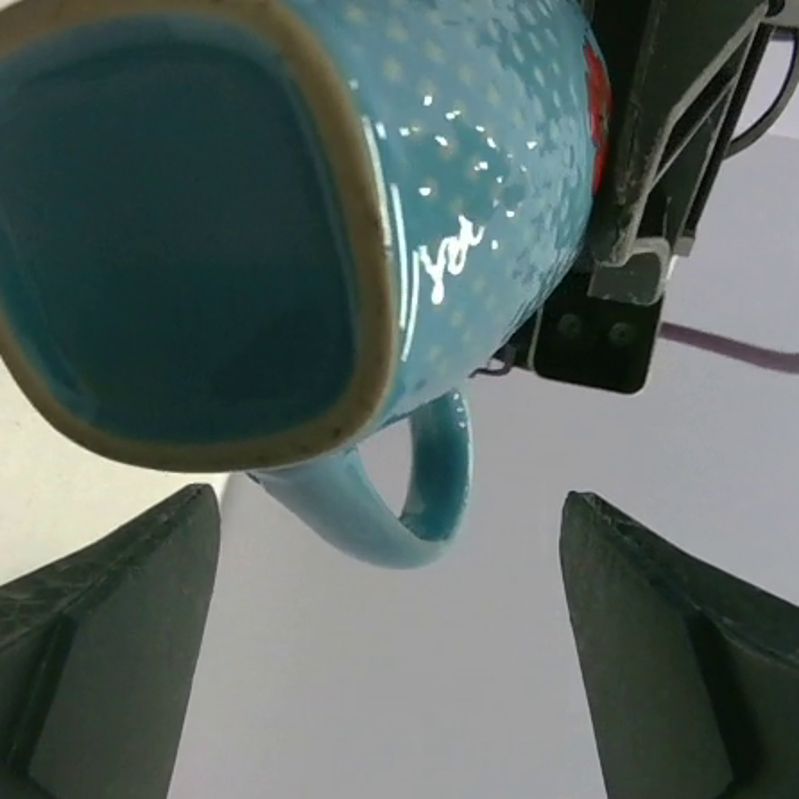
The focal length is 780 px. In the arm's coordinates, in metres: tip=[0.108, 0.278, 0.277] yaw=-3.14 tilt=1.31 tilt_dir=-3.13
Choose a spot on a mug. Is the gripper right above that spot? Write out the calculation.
Mug: pixel (267, 156)
Going straight down, the gripper lands: left of the image
Gap right in the image ≈ -0.025 m (as if seen from straight overhead; perspective puts the point's pixel right of the landing spot)
Gap up in the image ≈ 0.088 m
Image right, in the arm's axes = (cos(yaw), sin(yaw)) = (cos(-3.14), sin(-3.14)) = (-1.000, -0.002)
Image up, in the arm's axes = (-sin(yaw), cos(yaw)) = (0.002, -1.000)
Move = gap right * image right + gap up * image up = -0.025 * (-1.000, -0.002) + 0.088 * (0.002, -1.000) = (0.025, -0.088) m
Target = tip + move = (0.108, 0.278) + (0.025, -0.088) = (0.133, 0.190) m
Length of the move = sqrt(0.025^2 + (-0.088)^2) = 0.091 m
Lined up (within 0.02 m)? 0.091 >= 0.02, so no
